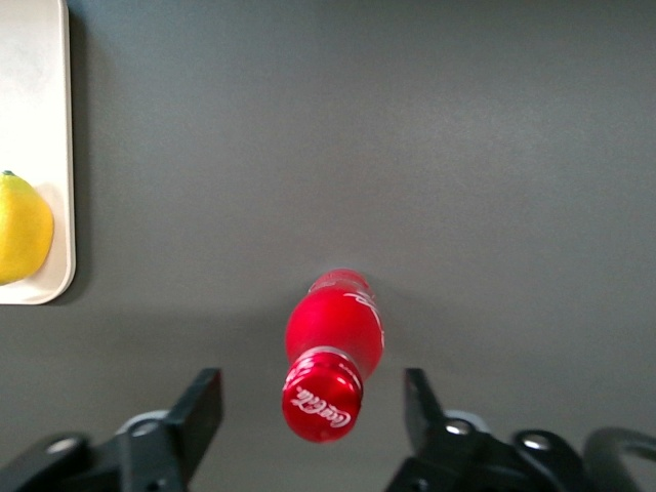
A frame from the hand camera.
<question>The lemon would fall on which page of a book spread, left or right, if the image is printed mirrored?</question>
<answer>Right.</answer>
<question>If the arm was aimed at the bottle at pixel x=333, y=350 but stopped at the lemon, on which side of its target did it miss, left or right?</question>
<answer>Left.</answer>
